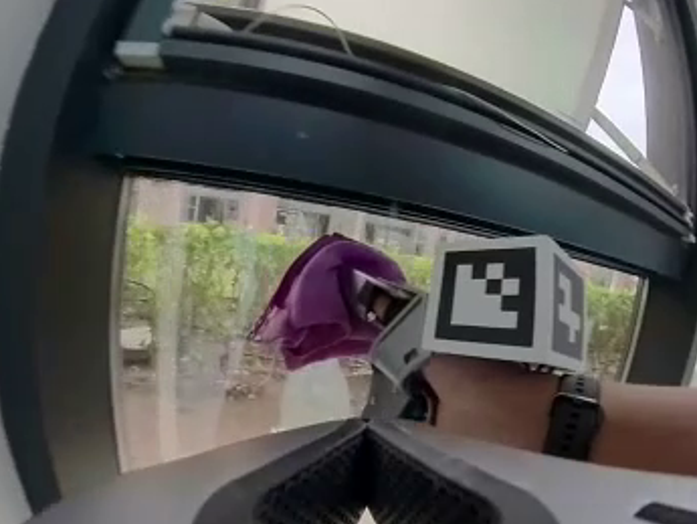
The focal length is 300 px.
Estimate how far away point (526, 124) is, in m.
0.251
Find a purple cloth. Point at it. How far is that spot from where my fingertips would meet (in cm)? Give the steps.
Where the fingertips would meet: pixel (387, 415), depth ~ 11.0 cm
Purple cloth: pixel (310, 318), depth ~ 27.6 cm
Forward = object depth - fingertip depth = 27.6 - 11.0 = 16.6 cm
Right of the fingertips ~ -6.0 cm
Down from the fingertips ~ -1.3 cm
Distance = sqrt(forward**2 + right**2 + down**2) = sqrt(16.6**2 + (-6.0)**2 + (-1.3)**2) = 17.7 cm
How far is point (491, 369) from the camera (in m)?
0.152
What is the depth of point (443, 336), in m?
0.150
